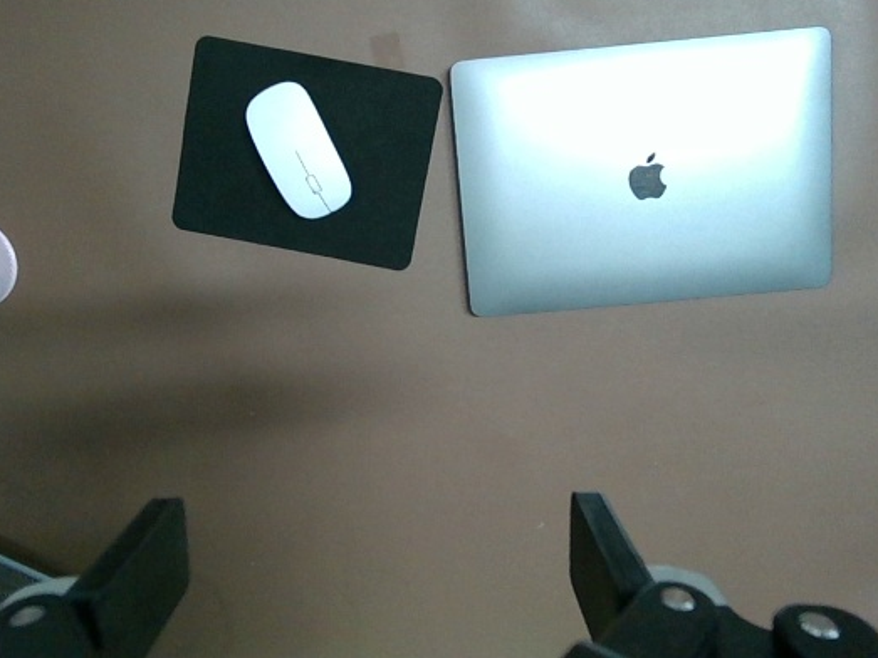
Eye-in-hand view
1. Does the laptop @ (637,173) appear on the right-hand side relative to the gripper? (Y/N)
Y
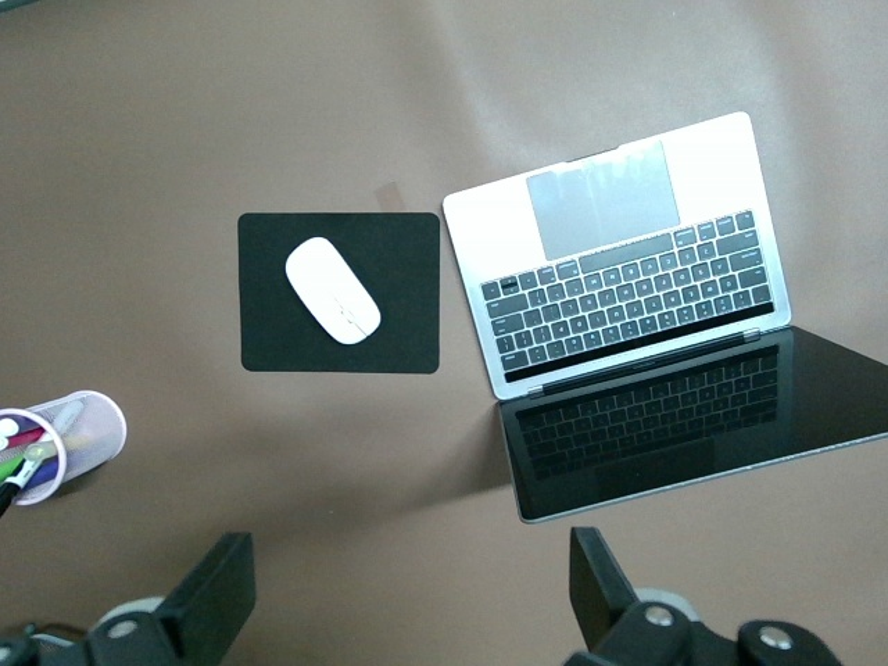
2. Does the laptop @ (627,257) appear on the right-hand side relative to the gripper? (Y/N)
Y
